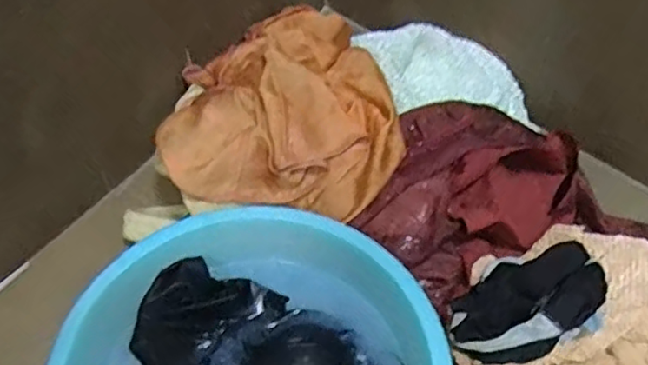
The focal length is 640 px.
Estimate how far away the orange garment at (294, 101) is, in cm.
72.2
